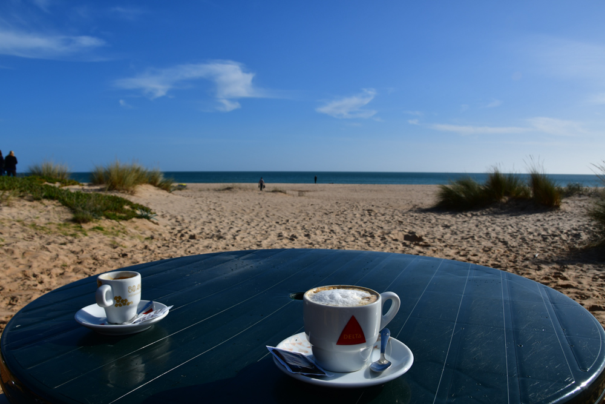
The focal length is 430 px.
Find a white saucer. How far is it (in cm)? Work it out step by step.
Location: (353, 377)
Edge pixels: (273, 360), (411, 366)
Size in pixels = √((411 - 273)² + (366 - 360)²) = 138 px
Physical size ≈ 14.3 cm
Distance from the camera = focal length · physical size / size in pixels = 430 · 14.3 / 138 = 44.6 cm
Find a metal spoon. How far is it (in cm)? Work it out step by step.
Location: (383, 347)
Edge pixels: (379, 371), (386, 328)
Size in pixels = √((386 - 379)² + (371 - 328)²) = 44 px
Physical size ≈ 4.7 cm
Distance from the camera = focal length · physical size / size in pixels = 430 · 4.7 / 44 = 45.9 cm
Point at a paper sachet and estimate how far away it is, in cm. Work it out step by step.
Location: (297, 363)
Edge pixels: (267, 348), (333, 375)
Size in pixels = √((333 - 267)² + (375 - 348)²) = 71 px
Physical size ≈ 7.5 cm
Distance from the camera = focal length · physical size / size in pixels = 430 · 7.5 / 71 = 45.4 cm
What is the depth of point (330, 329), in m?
0.434
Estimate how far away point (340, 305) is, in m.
0.433
